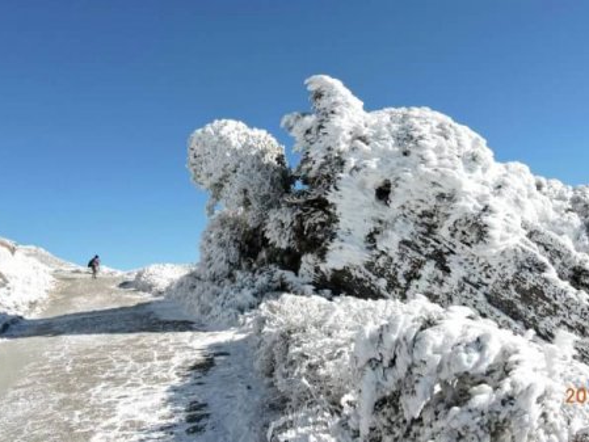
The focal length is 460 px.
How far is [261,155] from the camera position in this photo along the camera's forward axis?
829 inches

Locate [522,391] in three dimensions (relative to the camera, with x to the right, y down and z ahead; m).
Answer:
(2.22, 1.66, 4.33)

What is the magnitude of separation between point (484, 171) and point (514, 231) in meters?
2.68

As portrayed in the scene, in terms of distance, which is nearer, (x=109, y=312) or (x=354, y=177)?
(x=354, y=177)

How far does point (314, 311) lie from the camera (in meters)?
11.7

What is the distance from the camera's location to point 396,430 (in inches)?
203

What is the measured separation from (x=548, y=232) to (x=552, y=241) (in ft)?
1.16

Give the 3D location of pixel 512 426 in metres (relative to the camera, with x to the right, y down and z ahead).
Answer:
(2.10, 1.99, 4.31)

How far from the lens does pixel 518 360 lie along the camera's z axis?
4575mm

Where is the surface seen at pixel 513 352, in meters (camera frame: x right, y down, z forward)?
(2.30, 1.37, 4.67)

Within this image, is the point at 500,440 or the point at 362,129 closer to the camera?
the point at 500,440

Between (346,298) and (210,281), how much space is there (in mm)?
8562

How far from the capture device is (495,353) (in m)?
4.61

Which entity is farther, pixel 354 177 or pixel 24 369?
pixel 354 177

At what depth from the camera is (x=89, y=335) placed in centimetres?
1656

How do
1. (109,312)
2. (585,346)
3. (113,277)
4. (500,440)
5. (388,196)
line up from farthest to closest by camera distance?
(113,277)
(109,312)
(388,196)
(585,346)
(500,440)

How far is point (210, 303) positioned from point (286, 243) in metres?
4.11

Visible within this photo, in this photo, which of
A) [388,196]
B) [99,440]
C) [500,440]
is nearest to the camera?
[500,440]

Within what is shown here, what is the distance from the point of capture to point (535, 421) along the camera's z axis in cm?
430

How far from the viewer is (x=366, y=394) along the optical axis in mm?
5337

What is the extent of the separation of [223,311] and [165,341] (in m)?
2.86

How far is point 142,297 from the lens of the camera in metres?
27.2

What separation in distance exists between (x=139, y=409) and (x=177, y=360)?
11.0 ft
